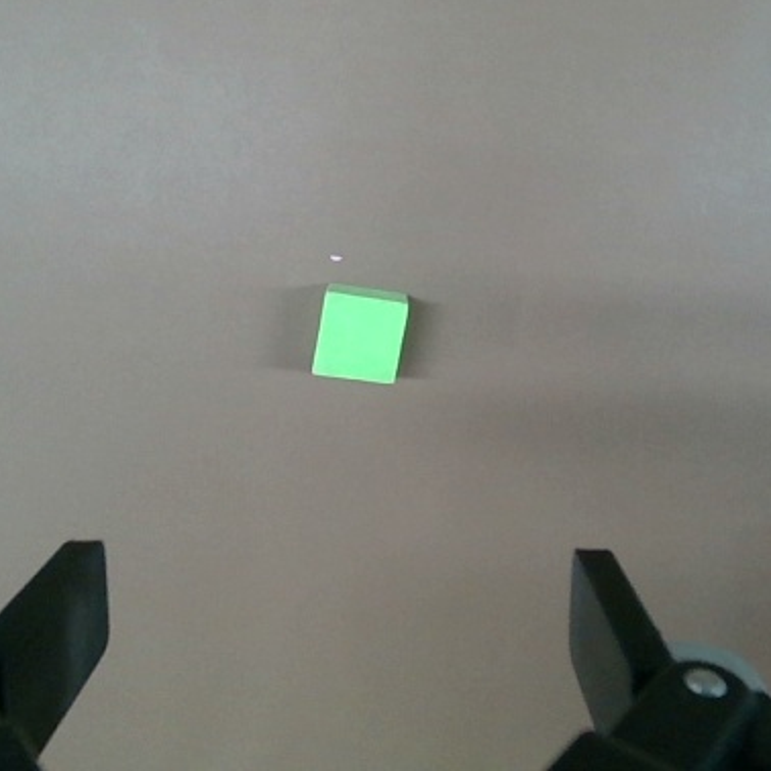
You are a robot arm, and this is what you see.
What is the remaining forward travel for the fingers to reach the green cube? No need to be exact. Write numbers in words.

forty centimetres

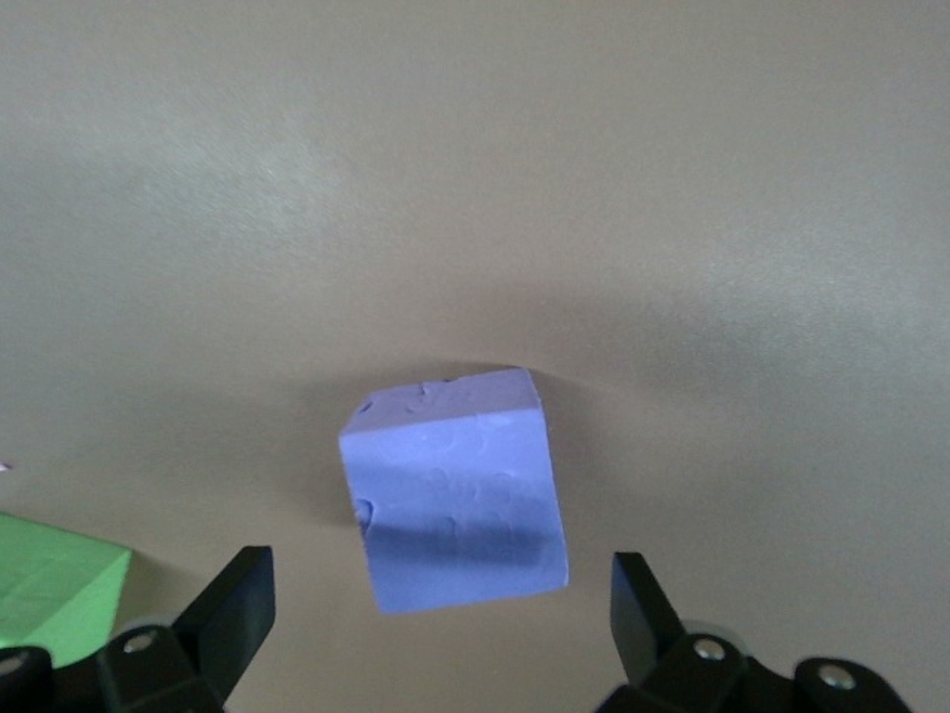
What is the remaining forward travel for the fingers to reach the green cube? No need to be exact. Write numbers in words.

four centimetres

